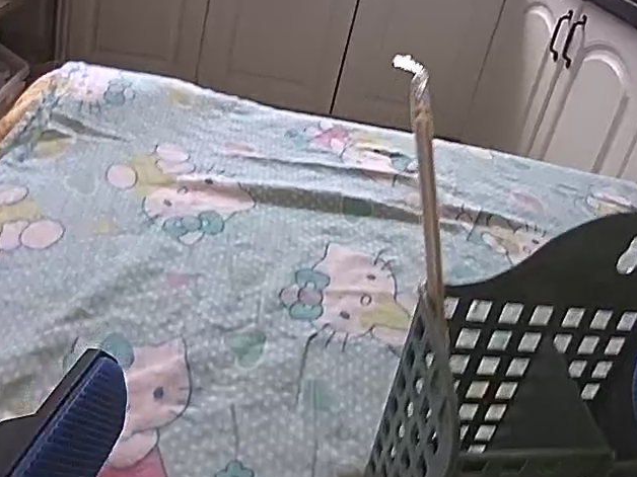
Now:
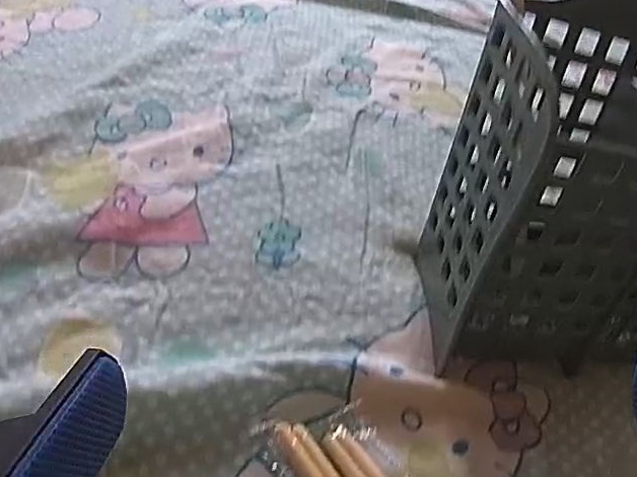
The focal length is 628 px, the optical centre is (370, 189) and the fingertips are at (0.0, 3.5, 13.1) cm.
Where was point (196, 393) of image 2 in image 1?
out of view
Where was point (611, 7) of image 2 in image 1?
[534, 279]
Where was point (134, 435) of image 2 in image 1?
out of view
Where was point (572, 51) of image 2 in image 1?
[496, 323]
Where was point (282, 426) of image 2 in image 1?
out of view
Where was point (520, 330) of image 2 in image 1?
out of view
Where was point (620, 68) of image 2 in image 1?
[545, 329]
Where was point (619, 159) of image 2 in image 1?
[522, 459]
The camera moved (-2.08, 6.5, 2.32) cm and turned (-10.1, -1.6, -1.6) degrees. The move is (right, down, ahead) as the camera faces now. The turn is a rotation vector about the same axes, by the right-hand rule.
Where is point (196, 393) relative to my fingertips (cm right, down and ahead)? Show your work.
In image 1: out of view, so can't triangulate
Depth by eye: about 18.3 cm
Right of the camera: about -5.4 cm
Down from the camera: about 6.4 cm
Offset = (right, down, depth) - fingertips = (-5.4, 6.4, 18.3) - (0.0, 3.5, 13.1) = (-5.4, 2.9, 5.2) cm
Between the fingers? no
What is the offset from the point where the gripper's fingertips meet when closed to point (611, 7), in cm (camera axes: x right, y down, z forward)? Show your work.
In image 1: (534, 279)
Lens distortion: too large to triangulate
Depth by eye: about 21.9 cm
Right of the camera: about 9.2 cm
Down from the camera: about -6.9 cm
Offset = (right, down, depth) - fingertips = (9.2, -6.9, 21.9) - (0.0, 3.5, 13.1) = (9.2, -10.4, 8.8) cm
Between the fingers? no
